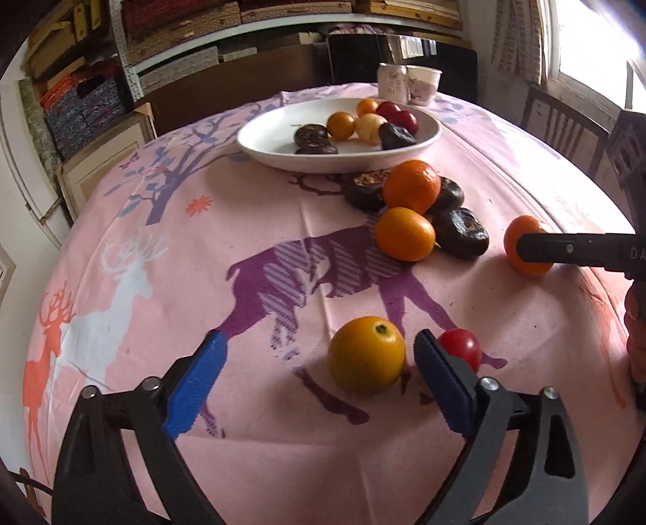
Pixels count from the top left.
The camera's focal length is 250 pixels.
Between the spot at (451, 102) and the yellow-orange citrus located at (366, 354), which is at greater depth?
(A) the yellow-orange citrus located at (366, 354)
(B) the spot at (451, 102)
B
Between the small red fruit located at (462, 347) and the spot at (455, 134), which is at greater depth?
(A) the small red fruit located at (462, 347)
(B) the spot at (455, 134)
B
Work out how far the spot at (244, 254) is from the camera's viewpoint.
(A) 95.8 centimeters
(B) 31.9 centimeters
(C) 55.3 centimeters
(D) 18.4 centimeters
D
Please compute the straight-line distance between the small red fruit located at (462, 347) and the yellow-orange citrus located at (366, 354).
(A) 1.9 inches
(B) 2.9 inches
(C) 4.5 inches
A
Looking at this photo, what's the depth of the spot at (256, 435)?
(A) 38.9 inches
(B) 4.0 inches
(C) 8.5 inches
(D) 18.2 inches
B
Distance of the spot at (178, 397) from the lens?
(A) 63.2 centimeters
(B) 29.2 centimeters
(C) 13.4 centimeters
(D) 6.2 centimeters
D
